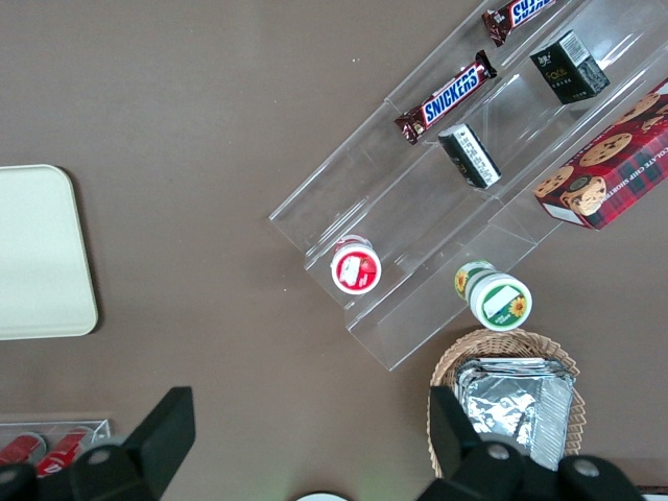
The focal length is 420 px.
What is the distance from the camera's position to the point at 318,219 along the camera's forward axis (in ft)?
1.97

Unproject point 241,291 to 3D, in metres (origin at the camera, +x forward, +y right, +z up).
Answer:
(0.622, -0.148, -0.067)

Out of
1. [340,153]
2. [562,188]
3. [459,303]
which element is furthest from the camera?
[340,153]

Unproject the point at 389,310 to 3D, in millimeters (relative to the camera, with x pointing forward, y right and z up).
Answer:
(576, 69, -88)

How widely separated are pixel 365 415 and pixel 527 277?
33.4 centimetres

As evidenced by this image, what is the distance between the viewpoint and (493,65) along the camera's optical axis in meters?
0.50

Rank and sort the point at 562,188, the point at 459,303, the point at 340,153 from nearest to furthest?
the point at 562,188 → the point at 459,303 → the point at 340,153

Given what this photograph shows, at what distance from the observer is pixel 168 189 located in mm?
587

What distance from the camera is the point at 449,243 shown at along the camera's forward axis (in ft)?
1.90

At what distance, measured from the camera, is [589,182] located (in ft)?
1.22

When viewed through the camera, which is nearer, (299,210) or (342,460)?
(299,210)

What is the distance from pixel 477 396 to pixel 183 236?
481 mm

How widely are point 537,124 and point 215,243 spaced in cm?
48.0

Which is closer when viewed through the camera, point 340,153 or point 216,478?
point 340,153

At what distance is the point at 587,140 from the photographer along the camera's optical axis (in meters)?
0.53

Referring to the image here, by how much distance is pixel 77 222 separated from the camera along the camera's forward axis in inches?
23.34

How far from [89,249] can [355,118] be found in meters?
0.43

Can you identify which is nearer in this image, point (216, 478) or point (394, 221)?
point (394, 221)

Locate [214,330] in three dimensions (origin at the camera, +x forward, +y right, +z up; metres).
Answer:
(0.638, -0.194, -0.128)

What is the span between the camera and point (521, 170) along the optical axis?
550mm

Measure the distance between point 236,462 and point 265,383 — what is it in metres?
0.16

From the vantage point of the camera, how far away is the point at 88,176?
582 mm

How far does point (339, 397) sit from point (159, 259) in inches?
13.81
